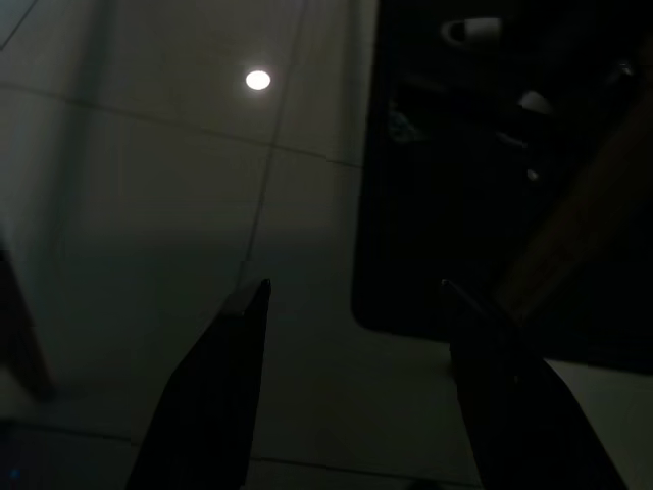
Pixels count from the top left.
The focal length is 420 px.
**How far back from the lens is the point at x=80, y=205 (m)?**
0.816 m.

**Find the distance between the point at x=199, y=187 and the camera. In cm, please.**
87.8 cm.

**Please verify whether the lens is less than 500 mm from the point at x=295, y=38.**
No.

